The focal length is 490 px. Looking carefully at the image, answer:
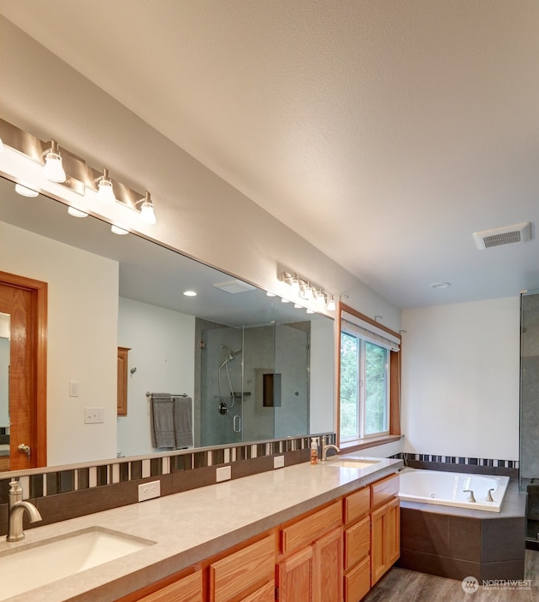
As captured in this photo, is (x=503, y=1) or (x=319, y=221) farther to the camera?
(x=319, y=221)

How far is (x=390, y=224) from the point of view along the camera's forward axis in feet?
11.0

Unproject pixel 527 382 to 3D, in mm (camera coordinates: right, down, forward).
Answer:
(2489, 788, 4718)

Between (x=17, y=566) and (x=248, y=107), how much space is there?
5.94ft

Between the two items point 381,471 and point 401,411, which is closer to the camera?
point 381,471

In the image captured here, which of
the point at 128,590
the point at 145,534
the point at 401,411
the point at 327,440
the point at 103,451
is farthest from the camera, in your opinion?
the point at 401,411

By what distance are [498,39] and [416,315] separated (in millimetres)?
4487

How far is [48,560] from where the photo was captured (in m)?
1.49

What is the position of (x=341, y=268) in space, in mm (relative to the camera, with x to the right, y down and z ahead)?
(630, -280, 4259)

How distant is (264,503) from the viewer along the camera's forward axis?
210 centimetres

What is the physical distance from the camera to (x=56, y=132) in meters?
1.73

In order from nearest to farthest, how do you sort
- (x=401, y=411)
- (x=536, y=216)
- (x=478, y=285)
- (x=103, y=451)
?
(x=103, y=451) < (x=536, y=216) < (x=478, y=285) < (x=401, y=411)

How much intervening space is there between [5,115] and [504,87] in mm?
1803

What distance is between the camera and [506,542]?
11.3ft

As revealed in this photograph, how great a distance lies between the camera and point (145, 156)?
2.13 metres

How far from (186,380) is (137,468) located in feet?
1.62

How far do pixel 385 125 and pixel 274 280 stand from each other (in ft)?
4.29

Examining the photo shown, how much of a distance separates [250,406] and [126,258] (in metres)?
1.26

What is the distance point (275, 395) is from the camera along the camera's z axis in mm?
3192

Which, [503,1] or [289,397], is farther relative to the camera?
[289,397]

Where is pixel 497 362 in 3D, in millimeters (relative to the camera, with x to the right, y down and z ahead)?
(2485, 666, 5327)

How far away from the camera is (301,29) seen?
1610mm

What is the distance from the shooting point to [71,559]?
155cm
